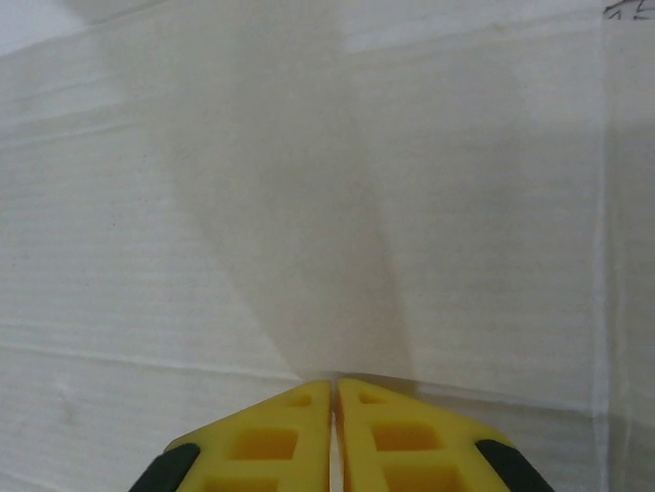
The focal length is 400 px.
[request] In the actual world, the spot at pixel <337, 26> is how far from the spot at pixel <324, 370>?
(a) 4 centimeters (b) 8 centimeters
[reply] b
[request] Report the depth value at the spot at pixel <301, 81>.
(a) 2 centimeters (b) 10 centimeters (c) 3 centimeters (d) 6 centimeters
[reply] b
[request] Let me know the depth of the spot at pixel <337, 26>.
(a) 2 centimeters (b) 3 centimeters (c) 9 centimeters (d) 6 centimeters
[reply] c
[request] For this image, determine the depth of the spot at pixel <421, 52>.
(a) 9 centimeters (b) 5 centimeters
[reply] a
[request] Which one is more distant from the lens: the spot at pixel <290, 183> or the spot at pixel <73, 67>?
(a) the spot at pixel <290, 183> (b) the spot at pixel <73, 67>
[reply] b
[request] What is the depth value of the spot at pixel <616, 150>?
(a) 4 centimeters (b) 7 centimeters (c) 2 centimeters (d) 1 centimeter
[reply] b
